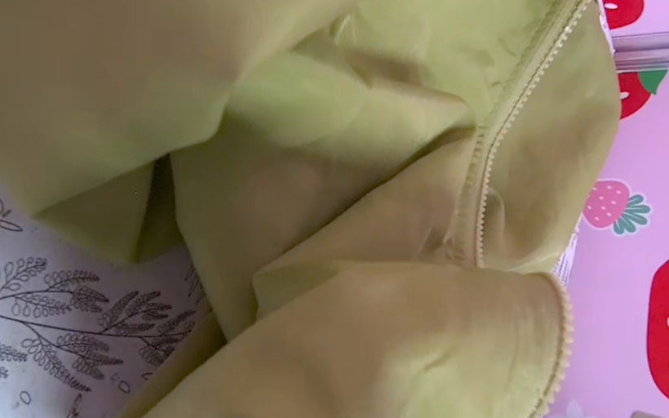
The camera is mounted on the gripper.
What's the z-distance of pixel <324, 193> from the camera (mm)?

Approximately 182 mm

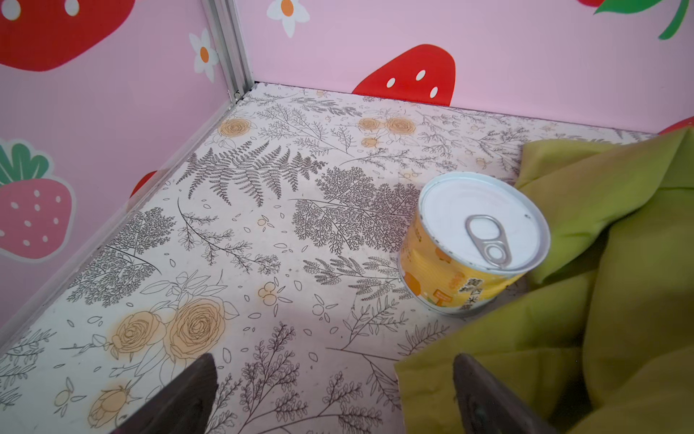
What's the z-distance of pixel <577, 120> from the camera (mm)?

Approximately 358 mm

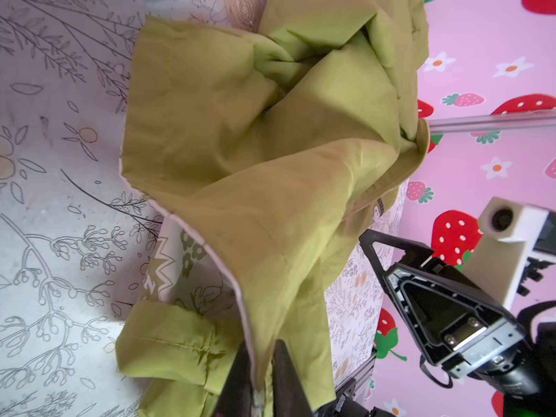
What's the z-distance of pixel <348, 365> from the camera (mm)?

Approximately 586 mm

